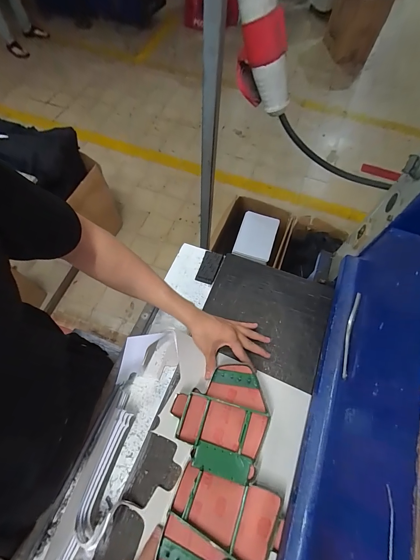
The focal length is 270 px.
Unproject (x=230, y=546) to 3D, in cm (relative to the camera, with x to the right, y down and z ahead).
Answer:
(2.9, 39.3, 38.8)

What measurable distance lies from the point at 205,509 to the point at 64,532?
24.9 centimetres

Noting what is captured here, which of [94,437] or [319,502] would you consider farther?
[94,437]

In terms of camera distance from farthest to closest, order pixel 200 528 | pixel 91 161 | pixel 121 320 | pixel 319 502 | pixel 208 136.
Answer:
pixel 121 320, pixel 91 161, pixel 208 136, pixel 200 528, pixel 319 502

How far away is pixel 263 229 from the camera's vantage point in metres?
1.650

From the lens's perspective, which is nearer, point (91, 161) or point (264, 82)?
point (264, 82)

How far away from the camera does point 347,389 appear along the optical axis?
38.4cm

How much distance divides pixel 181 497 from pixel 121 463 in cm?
13.5

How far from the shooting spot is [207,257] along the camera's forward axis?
2.238 ft

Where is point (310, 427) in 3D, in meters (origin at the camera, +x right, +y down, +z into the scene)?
(0.153, 0.226, 0.410)

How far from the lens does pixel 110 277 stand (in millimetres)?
464

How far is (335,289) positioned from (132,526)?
0.597 m

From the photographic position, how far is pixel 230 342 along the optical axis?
51.9 centimetres

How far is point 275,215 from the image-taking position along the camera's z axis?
5.287 ft

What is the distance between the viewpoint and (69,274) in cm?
164.4

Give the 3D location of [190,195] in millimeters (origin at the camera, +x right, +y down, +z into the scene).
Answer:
(-143, -605, 2011)

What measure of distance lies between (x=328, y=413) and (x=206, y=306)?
0.309 meters

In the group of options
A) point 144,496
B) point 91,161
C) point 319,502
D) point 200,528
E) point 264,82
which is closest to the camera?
point 319,502

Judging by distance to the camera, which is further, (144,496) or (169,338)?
(169,338)

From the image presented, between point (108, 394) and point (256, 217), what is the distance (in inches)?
52.93

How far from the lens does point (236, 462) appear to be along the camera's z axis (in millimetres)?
450

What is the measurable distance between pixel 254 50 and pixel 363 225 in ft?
1.253

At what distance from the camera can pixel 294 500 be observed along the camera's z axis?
37.0 centimetres
